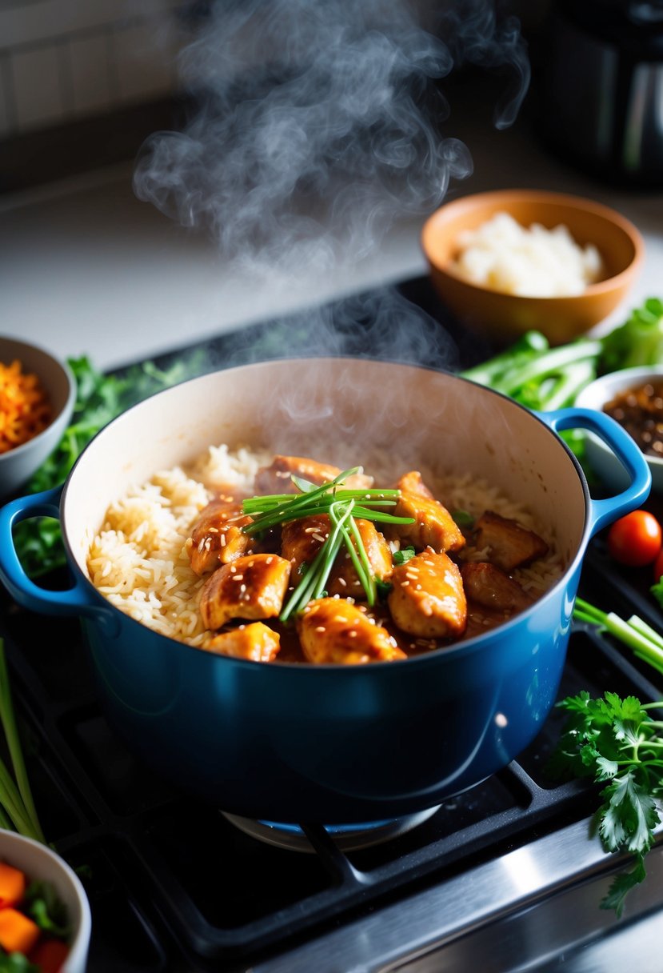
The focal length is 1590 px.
(1) Which is nearer to us in this shot, the orange ceramic bowl at pixel 533,309 or the pot rim at pixel 352,670?
Solution: pot rim
(2) Which is nearer to us in this shot, the white chopped onion in bowl at pixel 526,259 or the glazed chicken piece at pixel 305,472?
Solution: glazed chicken piece
(3) Which of these two is the bigger thing: the pot rim at pixel 352,670, the glazed chicken piece at pixel 305,472?
Solution: pot rim
(4) What's the length of the vector from the orange ceramic bowl at pixel 533,309 to the pot rim at pixel 352,670? (Unit: inches)
Solution: 18.1
(5) Do you think the white chopped onion in bowl at pixel 526,259 or the orange ceramic bowl at pixel 533,309 is bigger in real life?
Solution: orange ceramic bowl
(6) In three-dimensional space, how far apart are the white chopped onion in bowl at pixel 526,259 and the glazed chicken piece at pixel 305,472? (Unit: inches)
Solution: 13.8
